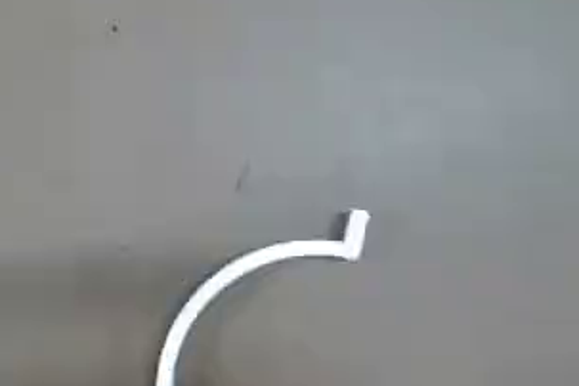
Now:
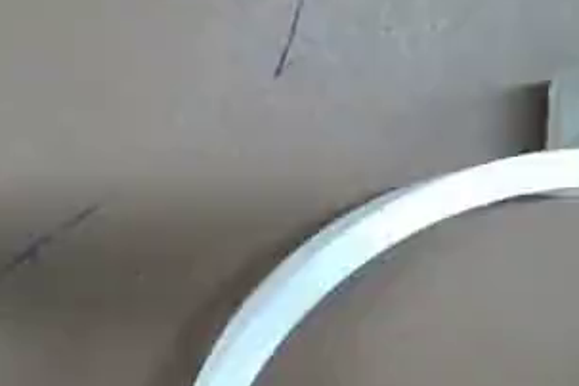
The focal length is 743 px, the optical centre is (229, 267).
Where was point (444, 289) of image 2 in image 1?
[295, 288]
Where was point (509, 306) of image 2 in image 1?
[322, 299]
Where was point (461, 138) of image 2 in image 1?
[308, 225]
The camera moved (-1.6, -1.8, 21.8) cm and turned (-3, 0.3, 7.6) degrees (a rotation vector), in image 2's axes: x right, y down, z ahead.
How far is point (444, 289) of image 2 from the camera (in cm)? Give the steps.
Match in image 1: (295, 288)
Lens distortion: small
With the camera's turn undone = (295, 288) rotated by (3, -0.3, -7.6) degrees = (291, 241)
Shift in x = 291 - 444 = -153 px
Pixels from centre = 291 - 229 = 62 px
Depth = (focal length * move right - pixels from centre * move ahead) / shift = (743 * (-1.6) - 62 * 21.8) / (-153) = (-1188.8 - 1351.6) / (-153) = -2540.4 / (-153) = 16.6 cm
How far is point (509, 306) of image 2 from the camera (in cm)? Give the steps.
Match in image 1: (322, 299)
Lens distortion: small
With the camera's turn undone = (322, 299) rotated by (3, -0.3, -7.6) degrees = (319, 248)
Shift in x = 319 - 509 = -190 px
Pixels from centre = 319 - 229 = 90 px
Depth = (focal length * move right - pixels from centre * move ahead) / shift = (743 * (-1.6) - 90 * 21.8) / (-190) = (-1188.8 - 1962) / (-190) = -3150.8 / (-190) = 16.6 cm
